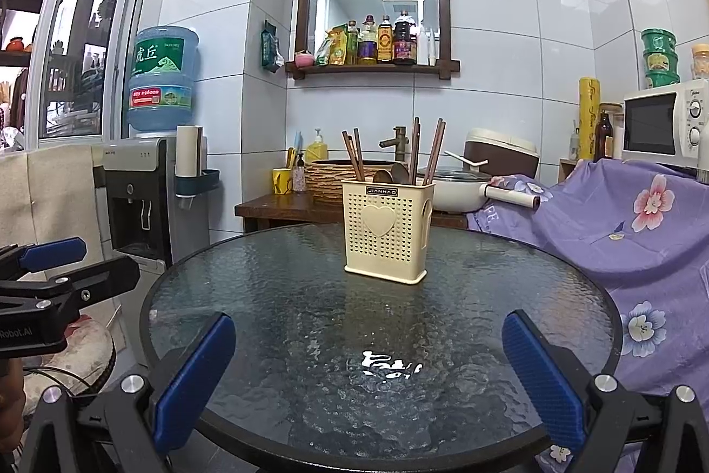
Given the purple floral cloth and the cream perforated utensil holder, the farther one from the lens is the purple floral cloth.
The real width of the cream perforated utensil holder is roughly 14 centimetres.
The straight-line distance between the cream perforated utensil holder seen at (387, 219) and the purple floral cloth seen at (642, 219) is 71 centimetres.
